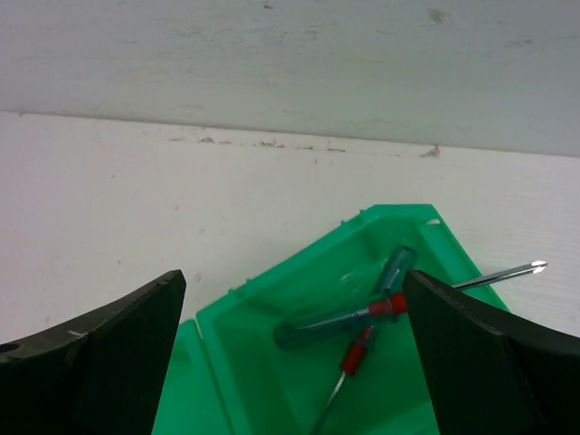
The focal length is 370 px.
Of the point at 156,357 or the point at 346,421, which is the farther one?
the point at 346,421

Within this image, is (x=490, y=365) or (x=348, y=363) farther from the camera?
(x=348, y=363)

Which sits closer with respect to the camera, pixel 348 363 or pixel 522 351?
pixel 522 351

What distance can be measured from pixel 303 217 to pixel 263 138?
0.101m

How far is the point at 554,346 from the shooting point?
69 millimetres

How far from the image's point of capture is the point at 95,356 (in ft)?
0.277

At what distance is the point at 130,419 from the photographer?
0.102m

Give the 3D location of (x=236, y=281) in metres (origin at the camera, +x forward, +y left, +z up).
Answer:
(0.330, 0.048, -0.057)

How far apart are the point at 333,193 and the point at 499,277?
148 mm

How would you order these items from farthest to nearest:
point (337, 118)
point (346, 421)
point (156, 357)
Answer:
point (337, 118) → point (346, 421) → point (156, 357)

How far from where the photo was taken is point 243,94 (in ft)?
1.082

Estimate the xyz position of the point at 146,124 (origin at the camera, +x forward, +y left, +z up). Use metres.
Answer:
(0.438, 0.169, 0.110)

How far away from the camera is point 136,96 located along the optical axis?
0.389m

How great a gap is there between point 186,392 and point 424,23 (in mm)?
320

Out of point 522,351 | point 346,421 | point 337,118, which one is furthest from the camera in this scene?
point 337,118

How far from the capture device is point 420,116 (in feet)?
0.942

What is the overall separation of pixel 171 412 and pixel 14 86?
0.427m

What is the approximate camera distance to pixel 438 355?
0.112 metres

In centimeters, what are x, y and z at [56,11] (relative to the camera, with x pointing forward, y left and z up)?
(29.8, 18.7, 16.5)

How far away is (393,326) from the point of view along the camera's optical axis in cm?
27.2

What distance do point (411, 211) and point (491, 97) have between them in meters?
0.095

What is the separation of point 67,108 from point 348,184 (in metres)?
0.376

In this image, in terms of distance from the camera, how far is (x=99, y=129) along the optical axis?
1.512ft
